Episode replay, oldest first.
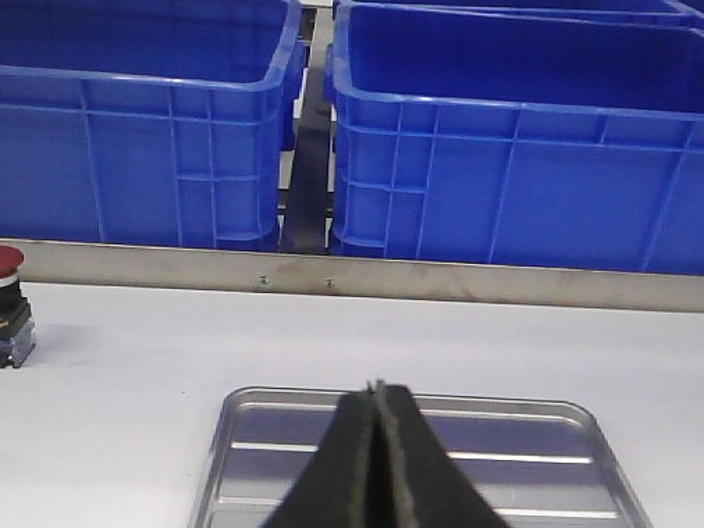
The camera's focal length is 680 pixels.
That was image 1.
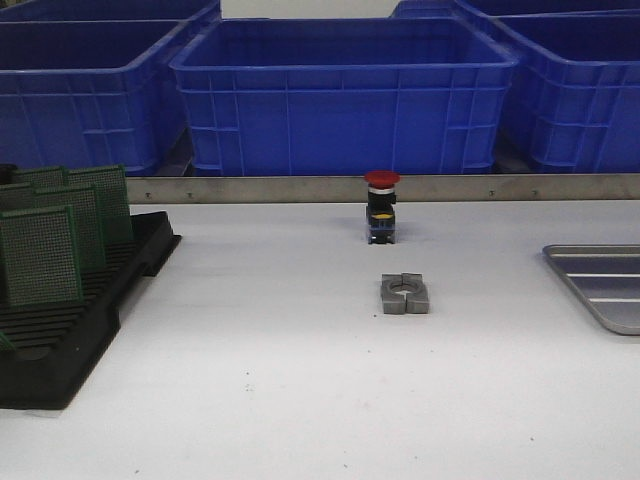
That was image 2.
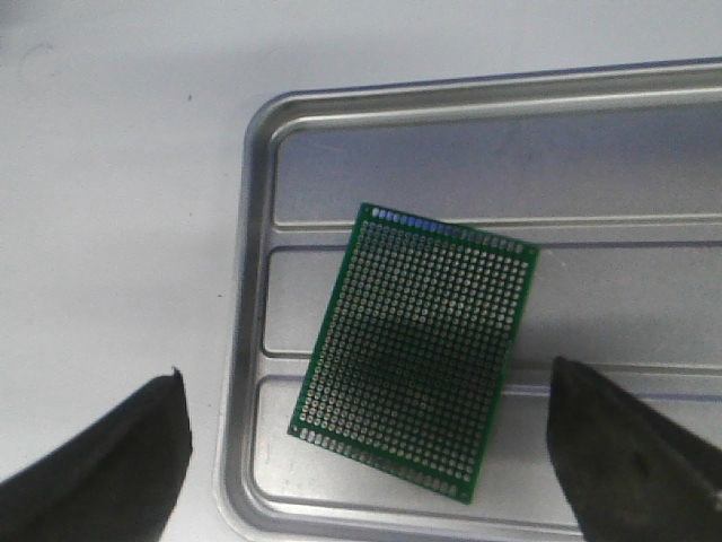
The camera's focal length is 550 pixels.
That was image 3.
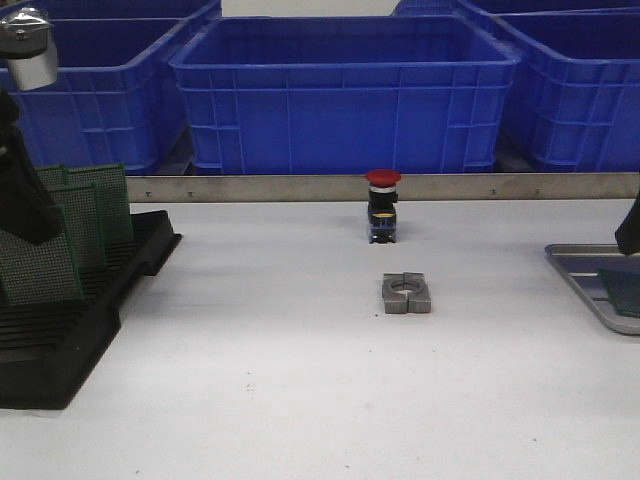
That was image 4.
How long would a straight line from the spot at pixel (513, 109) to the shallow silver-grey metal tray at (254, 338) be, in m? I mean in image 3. 0.118 meters.
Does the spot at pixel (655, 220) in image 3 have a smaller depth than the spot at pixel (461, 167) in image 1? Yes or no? Yes.
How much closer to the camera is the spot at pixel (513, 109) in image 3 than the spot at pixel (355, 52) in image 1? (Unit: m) 0.610 meters.
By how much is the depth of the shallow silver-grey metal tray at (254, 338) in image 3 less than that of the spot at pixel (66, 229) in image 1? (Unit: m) 0.393 meters.
